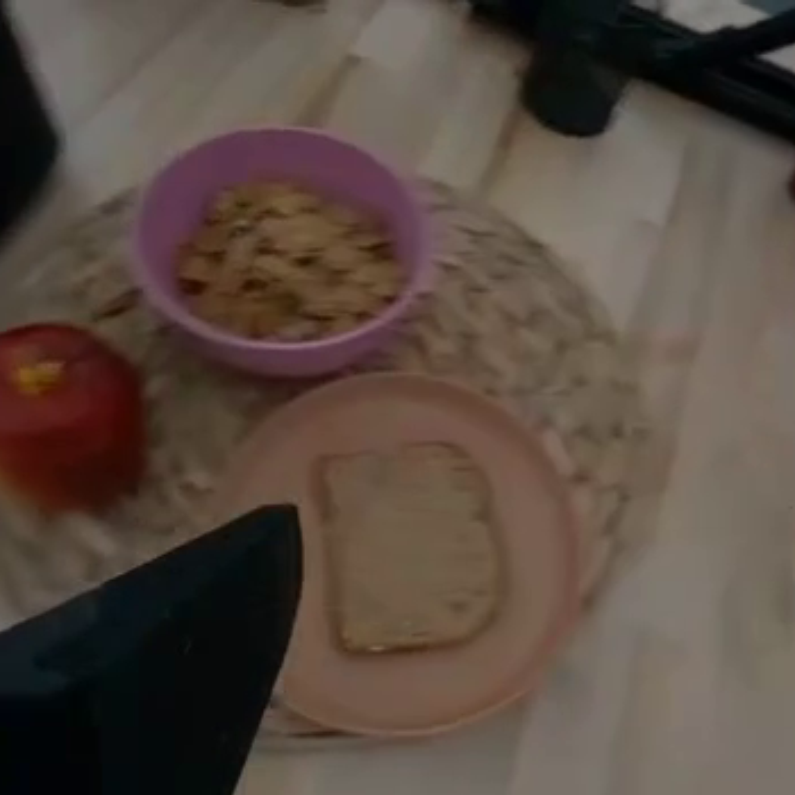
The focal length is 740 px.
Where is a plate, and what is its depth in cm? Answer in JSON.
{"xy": [398, 693], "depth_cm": 34.2}
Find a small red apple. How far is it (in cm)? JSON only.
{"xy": [51, 389], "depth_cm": 30.1}
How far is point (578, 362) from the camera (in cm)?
47.2
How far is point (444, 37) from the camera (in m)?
0.611
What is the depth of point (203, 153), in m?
0.397
